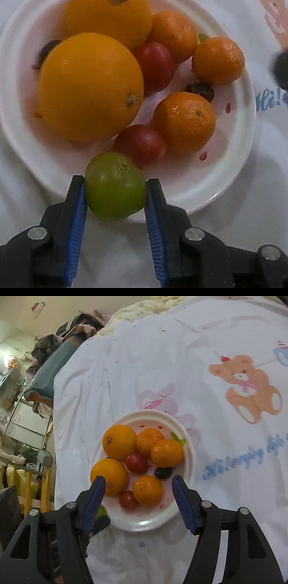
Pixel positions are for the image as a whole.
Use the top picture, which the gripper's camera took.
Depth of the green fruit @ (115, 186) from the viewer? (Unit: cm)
10.8 centimetres.
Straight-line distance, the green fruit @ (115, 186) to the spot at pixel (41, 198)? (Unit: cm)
5.9 centimetres.
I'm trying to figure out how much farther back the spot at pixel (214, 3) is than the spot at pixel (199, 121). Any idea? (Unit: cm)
7.2 centimetres.
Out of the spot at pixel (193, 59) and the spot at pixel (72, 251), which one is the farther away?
The spot at pixel (193, 59).
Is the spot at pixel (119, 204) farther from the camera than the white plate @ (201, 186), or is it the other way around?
The white plate @ (201, 186).
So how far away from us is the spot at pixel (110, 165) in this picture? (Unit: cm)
11.2 centimetres.
